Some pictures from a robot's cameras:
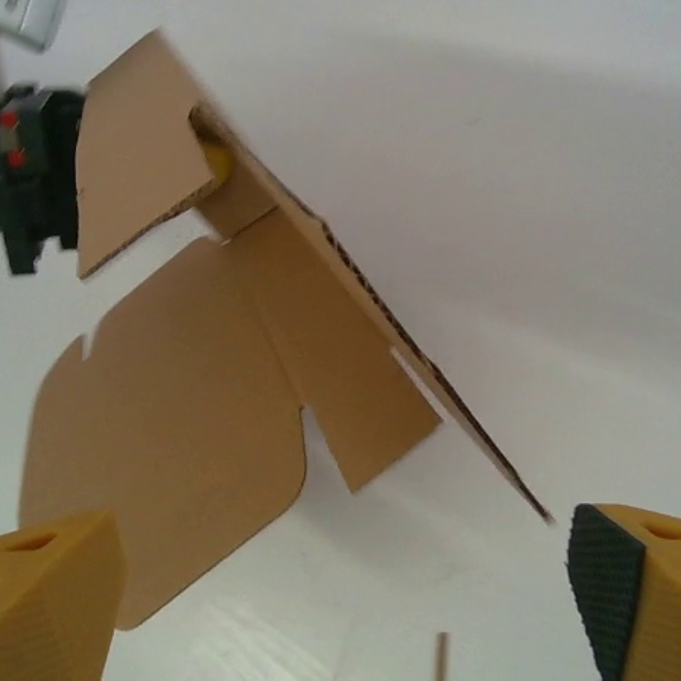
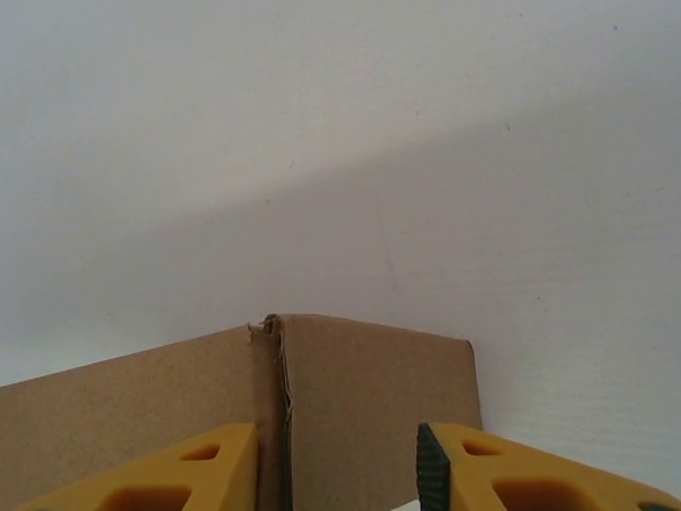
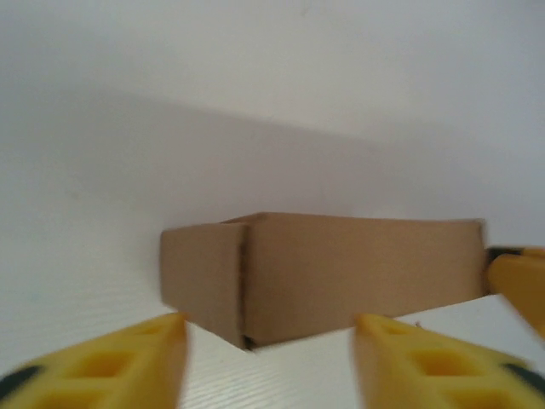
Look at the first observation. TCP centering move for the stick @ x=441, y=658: right by 39 millimeters, down by 182 millimeters
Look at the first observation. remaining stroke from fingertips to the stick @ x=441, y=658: 102 millimeters
